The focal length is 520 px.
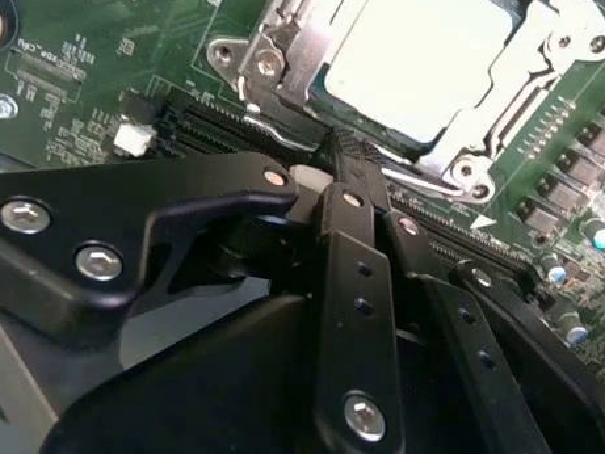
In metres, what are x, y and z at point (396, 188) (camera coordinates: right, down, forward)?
(0.031, -0.013, 0.172)

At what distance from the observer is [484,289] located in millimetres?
114

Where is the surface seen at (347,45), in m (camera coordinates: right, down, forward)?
(0.012, -0.050, 0.140)

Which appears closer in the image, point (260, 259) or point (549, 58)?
point (260, 259)

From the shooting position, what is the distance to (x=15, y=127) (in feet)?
0.527

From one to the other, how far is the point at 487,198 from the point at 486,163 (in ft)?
0.051

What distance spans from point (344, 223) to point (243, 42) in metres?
0.069

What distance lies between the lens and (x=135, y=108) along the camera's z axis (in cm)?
14.0

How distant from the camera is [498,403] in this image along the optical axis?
0.250 feet

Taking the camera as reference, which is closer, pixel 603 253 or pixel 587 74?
pixel 587 74

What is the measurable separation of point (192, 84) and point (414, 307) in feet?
0.313

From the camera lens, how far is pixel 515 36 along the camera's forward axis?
0.455 feet

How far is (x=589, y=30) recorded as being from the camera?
0.142 metres

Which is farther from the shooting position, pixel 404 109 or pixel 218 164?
pixel 404 109

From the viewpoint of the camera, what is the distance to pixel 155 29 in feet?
0.475

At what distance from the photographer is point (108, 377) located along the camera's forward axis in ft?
0.224

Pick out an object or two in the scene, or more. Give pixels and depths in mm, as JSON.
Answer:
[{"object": "cpu cover", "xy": [285, 13], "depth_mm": 137}]

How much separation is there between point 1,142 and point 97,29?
0.166ft
